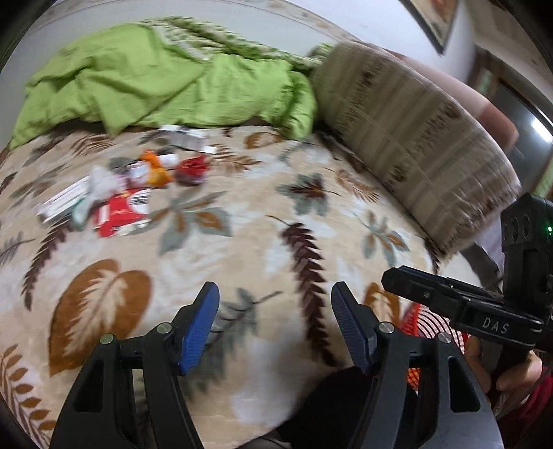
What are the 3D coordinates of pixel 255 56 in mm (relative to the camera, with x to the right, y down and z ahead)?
(-75, -650, 596)

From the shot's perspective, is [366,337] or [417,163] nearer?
[366,337]

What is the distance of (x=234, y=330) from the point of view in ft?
0.67

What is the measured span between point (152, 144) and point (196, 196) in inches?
8.87

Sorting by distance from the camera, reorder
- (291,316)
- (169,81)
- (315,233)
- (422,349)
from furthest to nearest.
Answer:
(169,81), (315,233), (291,316), (422,349)

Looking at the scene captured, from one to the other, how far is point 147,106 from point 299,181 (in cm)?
44.3

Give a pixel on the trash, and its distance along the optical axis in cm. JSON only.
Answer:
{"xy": [135, 183], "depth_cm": 27.5}

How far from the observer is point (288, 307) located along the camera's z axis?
242 millimetres

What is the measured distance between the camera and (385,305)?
29.0 centimetres

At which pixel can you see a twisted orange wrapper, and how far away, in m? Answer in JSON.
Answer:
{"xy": [157, 169], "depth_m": 0.293}

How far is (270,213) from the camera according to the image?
0.36 metres

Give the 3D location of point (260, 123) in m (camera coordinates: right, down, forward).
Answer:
(-0.054, -0.379, 0.687)

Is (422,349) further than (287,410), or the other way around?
(287,410)

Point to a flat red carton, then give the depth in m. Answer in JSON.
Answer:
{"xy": [121, 214], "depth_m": 0.239}

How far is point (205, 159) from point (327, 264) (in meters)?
0.33

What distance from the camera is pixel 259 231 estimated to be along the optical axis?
0.32 m

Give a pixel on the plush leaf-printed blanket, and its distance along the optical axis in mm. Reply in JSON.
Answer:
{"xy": [263, 238], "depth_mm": 312}

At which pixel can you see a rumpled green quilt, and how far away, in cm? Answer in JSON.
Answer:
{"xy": [145, 76], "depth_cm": 36.3}

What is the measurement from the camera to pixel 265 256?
0.29m

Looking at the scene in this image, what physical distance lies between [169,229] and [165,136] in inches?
12.31

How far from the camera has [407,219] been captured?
501 millimetres

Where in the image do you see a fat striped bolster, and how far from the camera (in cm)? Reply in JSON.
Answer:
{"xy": [411, 138], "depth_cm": 45.8}

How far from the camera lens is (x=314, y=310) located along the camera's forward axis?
24.8 cm
